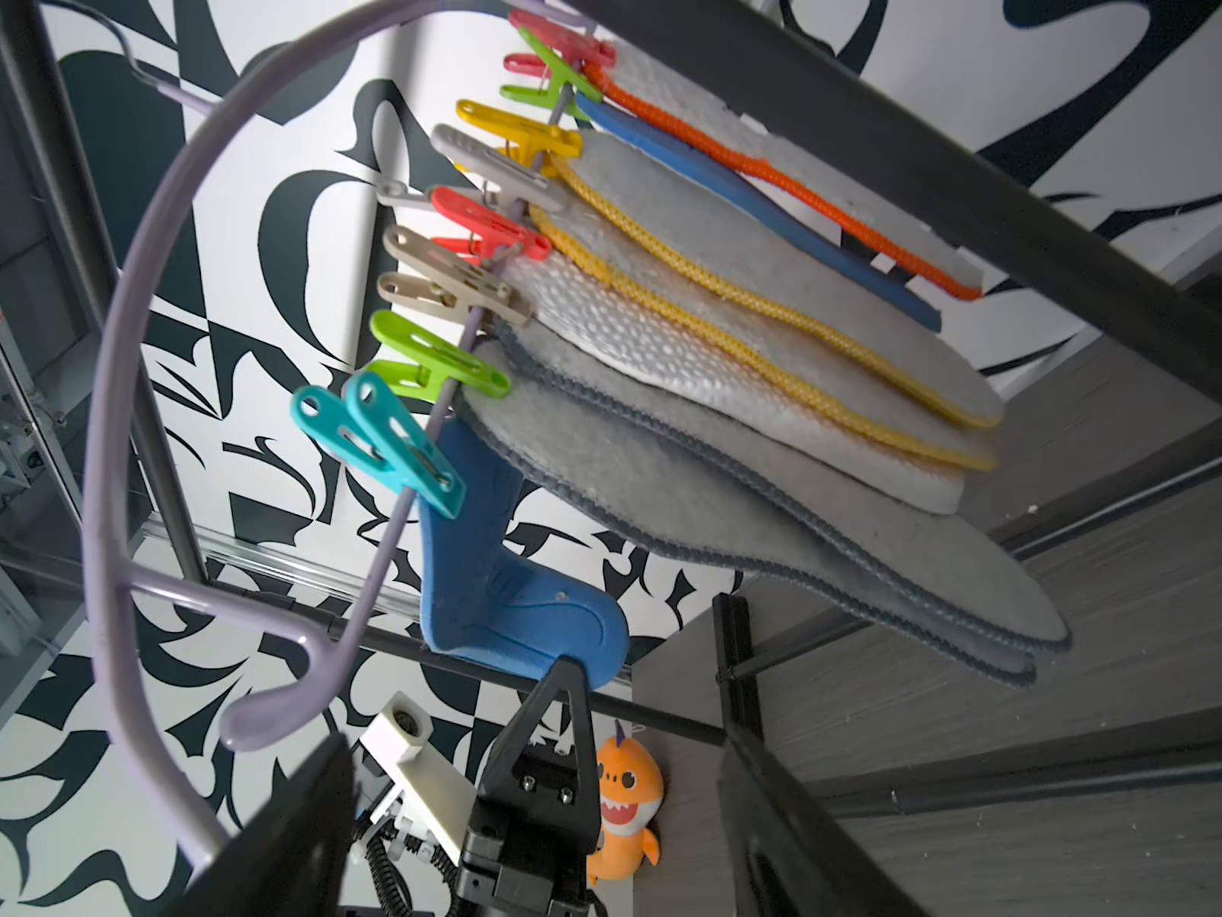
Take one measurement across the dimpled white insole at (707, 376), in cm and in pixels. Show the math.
Real size ≈ 21.2 cm
Endpoints: (507, 268), (955, 510)
Size in pixels = √((955 - 507)² + (510 - 268)²) = 509 px
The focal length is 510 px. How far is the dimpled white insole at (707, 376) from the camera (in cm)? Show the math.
Distance = focal length × real size / size in pixels = 510 × 21.2 / 509 = 21.2 cm
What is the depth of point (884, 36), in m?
0.360
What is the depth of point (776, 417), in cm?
20.2
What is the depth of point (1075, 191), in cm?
40.6
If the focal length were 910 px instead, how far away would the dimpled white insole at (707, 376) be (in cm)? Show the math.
Distance = focal length × real size / size in pixels = 910 × 21.2 / 509 = 37.9 cm
